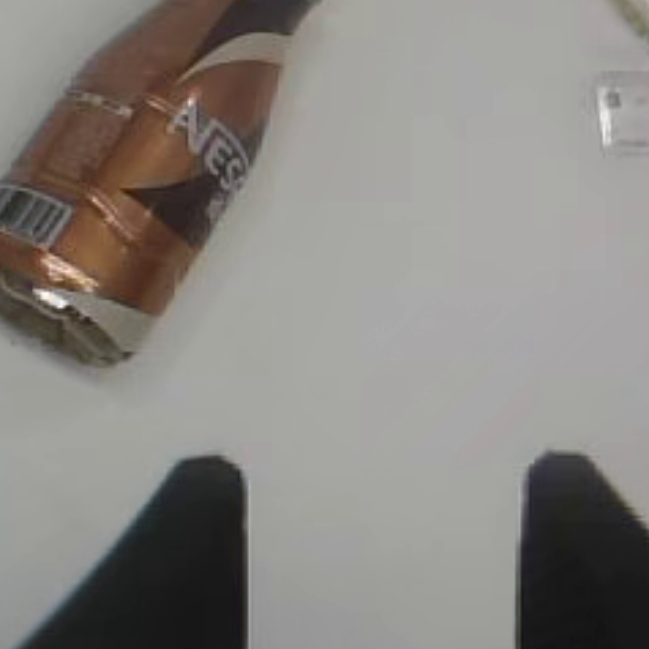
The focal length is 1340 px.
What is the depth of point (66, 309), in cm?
35.0
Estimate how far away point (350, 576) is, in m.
0.399
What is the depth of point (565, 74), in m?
0.462
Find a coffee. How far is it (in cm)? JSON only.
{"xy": [159, 115], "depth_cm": 36.7}
